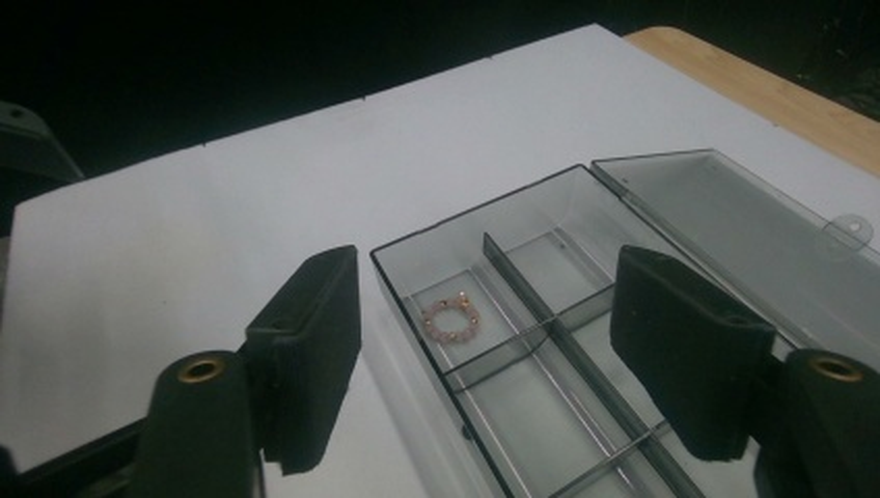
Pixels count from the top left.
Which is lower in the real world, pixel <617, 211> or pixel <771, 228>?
pixel <771, 228>
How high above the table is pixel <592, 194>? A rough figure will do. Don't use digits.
four centimetres
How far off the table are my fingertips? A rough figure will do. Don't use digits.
eleven centimetres
